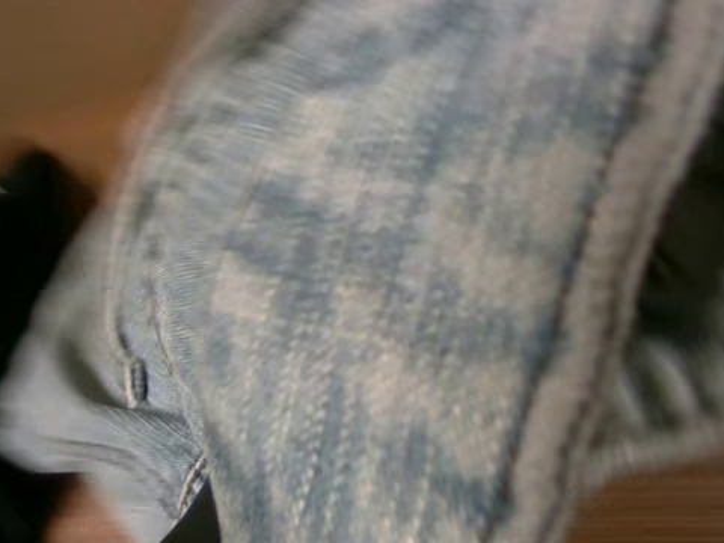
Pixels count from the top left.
Which object lies further away from the lens, the spot at pixel (x=711, y=506) or the spot at pixel (x=82, y=124)?
the spot at pixel (x=82, y=124)
How much distance separates the camera from the spot at pixel (x=39, y=64)? I need it in cm. No need to be exact.
approximately 29 centimetres
I'd like to know which is nearer the camera: the spot at pixel (x=623, y=522) or the spot at pixel (x=36, y=113).
the spot at pixel (x=623, y=522)
The spot at pixel (x=595, y=509) or the spot at pixel (x=192, y=21): which one is nearer the camera?
the spot at pixel (x=595, y=509)
Roughly how far is the spot at pixel (x=36, y=113) from the spot at pixel (x=192, y=21) in the actual scene? I need it in cm. No need to be exact.
approximately 16 centimetres
